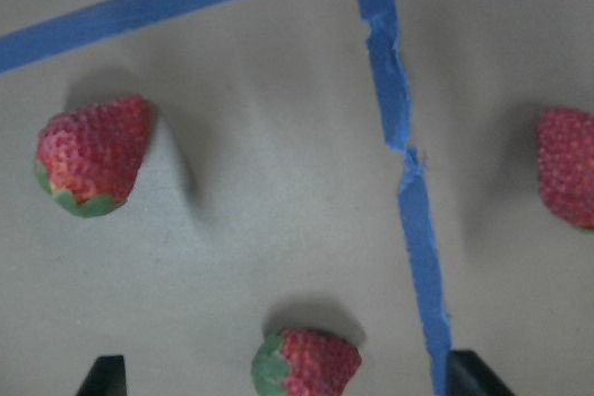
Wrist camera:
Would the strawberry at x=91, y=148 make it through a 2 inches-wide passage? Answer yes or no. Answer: Yes
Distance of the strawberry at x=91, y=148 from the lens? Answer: Roughly 14.4 centimetres
